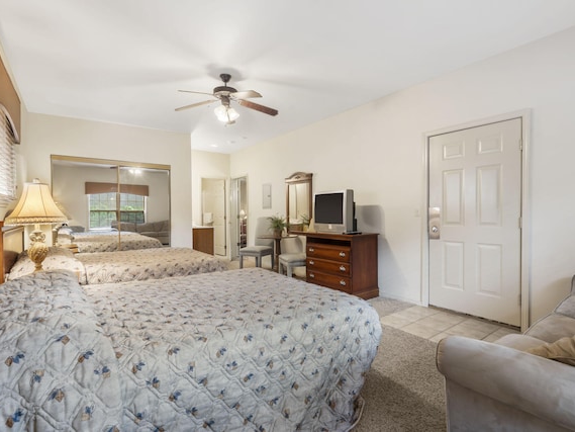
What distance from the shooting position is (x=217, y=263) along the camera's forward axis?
3118 millimetres

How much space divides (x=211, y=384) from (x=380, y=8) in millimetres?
2599

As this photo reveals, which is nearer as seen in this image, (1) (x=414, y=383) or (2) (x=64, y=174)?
(1) (x=414, y=383)

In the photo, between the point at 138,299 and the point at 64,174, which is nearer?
the point at 138,299

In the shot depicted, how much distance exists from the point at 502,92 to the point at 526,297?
77.0 inches

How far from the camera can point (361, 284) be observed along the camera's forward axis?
3.78 metres

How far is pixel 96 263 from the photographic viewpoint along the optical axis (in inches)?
114

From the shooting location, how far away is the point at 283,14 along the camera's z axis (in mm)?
2221

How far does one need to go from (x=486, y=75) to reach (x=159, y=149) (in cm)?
472

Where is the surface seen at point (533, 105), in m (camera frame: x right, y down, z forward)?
(2.24, -1.00, 2.67)

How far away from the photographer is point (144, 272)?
2775 mm

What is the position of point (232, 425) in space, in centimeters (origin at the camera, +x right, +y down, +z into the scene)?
(-22, 85, 119)

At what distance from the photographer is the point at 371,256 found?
3889mm

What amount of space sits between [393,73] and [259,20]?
1.64 m

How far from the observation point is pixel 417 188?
11.6ft

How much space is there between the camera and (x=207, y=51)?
267 centimetres

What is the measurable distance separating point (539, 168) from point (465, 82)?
1.15 metres

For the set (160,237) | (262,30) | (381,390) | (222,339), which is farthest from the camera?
(160,237)

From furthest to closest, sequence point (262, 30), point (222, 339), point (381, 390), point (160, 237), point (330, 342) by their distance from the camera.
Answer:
1. point (160, 237)
2. point (262, 30)
3. point (381, 390)
4. point (330, 342)
5. point (222, 339)

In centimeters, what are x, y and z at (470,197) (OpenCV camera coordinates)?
(194, -19, 312)

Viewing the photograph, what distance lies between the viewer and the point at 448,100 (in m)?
3.25

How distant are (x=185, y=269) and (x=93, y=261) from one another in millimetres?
992
